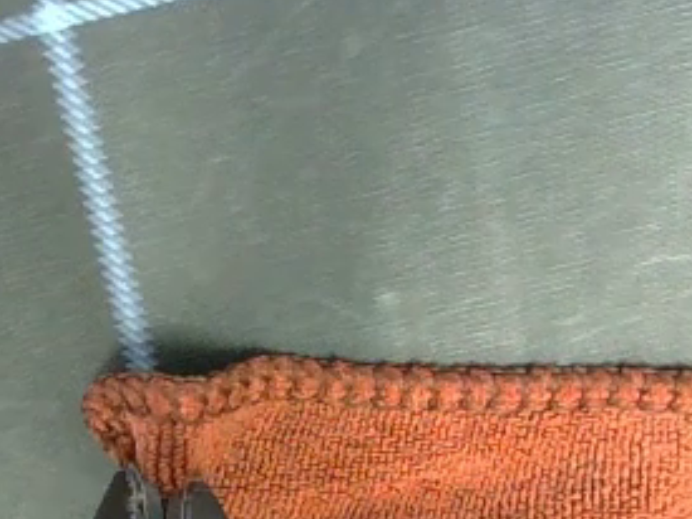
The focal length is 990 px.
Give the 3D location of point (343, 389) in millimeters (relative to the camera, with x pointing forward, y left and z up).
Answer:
(143, 1, -19)

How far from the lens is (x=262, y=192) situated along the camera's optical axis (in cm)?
13.9

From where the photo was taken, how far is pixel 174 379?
0.141 meters

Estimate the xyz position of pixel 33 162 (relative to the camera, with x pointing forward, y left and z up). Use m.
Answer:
(0.134, 0.043, 0.013)

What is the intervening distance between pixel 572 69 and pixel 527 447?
53 mm

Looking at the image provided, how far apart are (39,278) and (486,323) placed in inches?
2.55

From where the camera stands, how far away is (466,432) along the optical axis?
148mm

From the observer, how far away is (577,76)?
0.141 m

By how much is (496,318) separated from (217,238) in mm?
42

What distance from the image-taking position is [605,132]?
14.3cm

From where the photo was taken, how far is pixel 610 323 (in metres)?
0.150

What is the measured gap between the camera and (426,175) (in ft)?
0.464

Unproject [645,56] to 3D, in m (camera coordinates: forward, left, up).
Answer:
(0.141, -0.038, 0.026)

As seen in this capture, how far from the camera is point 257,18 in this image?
134mm

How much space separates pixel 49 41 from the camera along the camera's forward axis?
0.428ft

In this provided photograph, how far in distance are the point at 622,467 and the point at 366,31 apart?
0.242ft

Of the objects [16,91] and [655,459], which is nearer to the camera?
[16,91]

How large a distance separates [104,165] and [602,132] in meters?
0.068
